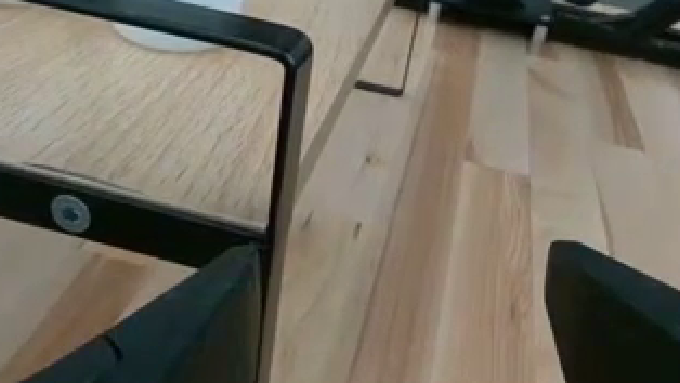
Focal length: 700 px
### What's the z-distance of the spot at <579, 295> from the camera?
Around 94 mm

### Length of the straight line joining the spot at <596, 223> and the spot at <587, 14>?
Around 369 mm

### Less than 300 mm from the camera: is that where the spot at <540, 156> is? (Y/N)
N

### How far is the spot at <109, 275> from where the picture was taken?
Around 317 mm

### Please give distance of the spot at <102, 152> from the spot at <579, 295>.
Around 87 mm

